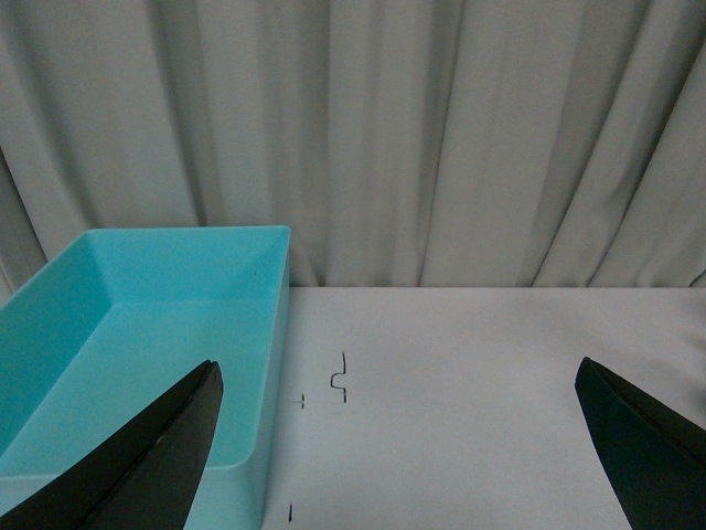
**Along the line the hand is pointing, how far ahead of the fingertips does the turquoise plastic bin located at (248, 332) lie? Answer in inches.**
About 12.6 inches.

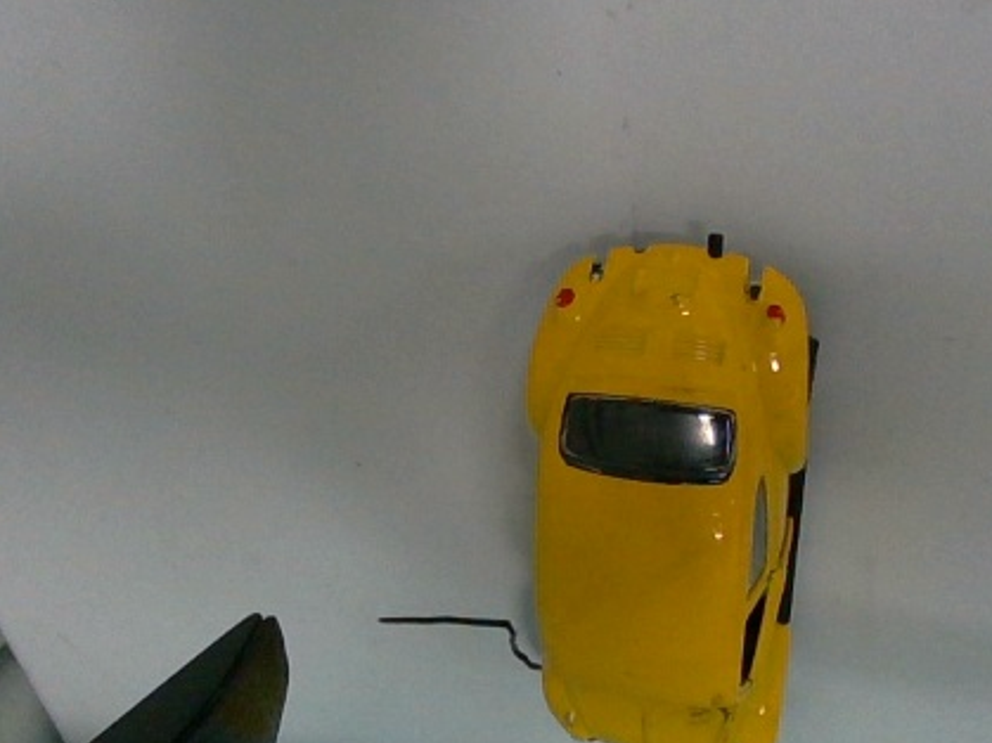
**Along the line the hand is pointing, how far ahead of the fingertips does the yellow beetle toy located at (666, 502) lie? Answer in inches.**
About 1.5 inches.

